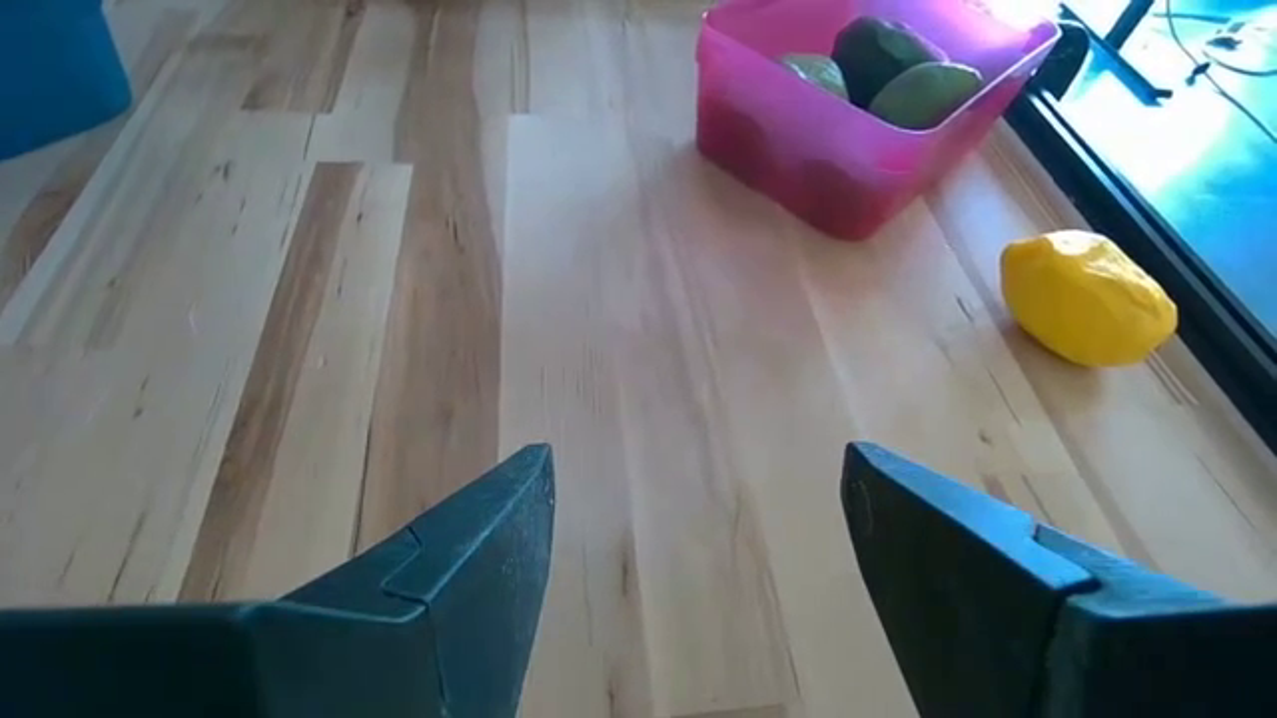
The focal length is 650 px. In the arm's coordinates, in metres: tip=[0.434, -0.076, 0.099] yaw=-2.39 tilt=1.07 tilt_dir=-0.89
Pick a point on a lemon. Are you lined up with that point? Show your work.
Lemon: at (1092, 308)
Where the gripper would land if lowered vertically: (637, 656)
Offset right in the picture ≈ 0.180 m
Offset up in the picture ≈ 0.131 m
Picture right, in the arm's axes = (cos(yaw), sin(yaw)) = (cos(-2.39), sin(-2.39)) = (-0.731, -0.683)
Picture up, in the arm's axes = (-sin(yaw), cos(yaw)) = (0.683, -0.731)
Move = offset right × picture right + offset up × picture up = 0.180 × (-0.731, -0.683) + 0.131 × (0.683, -0.731) = (-0.042, -0.219) m
Goal = tip + move = (0.434, -0.076) + (-0.042, -0.219) = (0.392, -0.295) m
Distance to move = √((-0.042)² + (-0.219)²) = 0.223 m
Lined up (within 0.02 m)? 0.223 ≥ 0.02, so no
